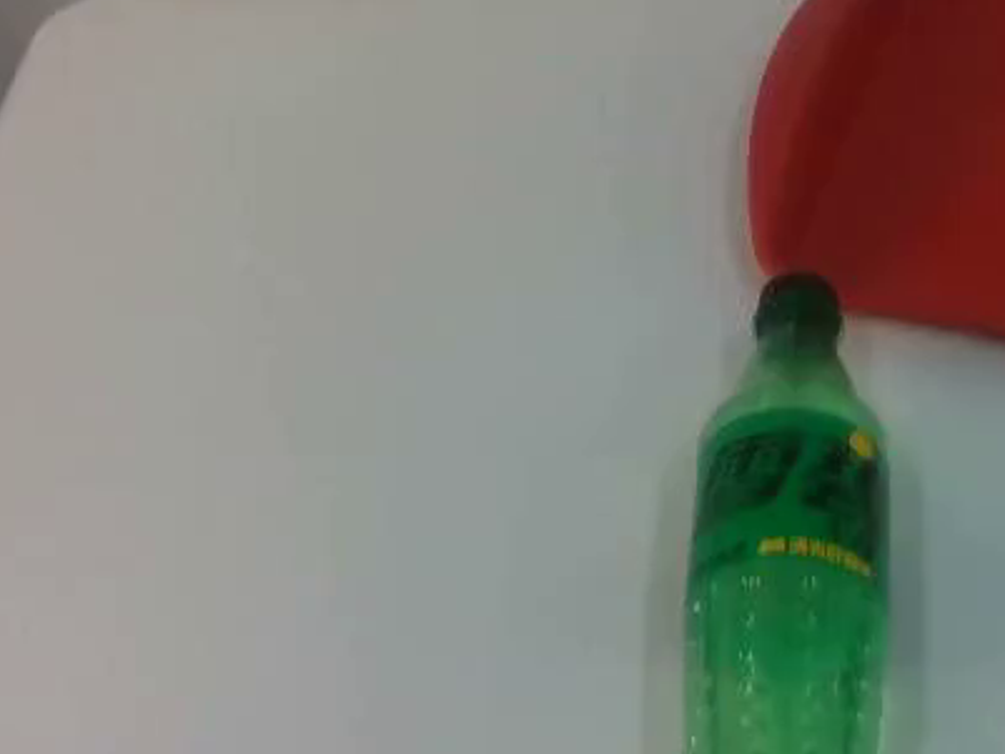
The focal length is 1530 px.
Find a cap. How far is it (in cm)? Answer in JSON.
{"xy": [798, 301], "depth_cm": 52.9}
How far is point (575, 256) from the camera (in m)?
0.608
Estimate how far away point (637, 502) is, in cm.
52.3
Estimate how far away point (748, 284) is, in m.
0.591
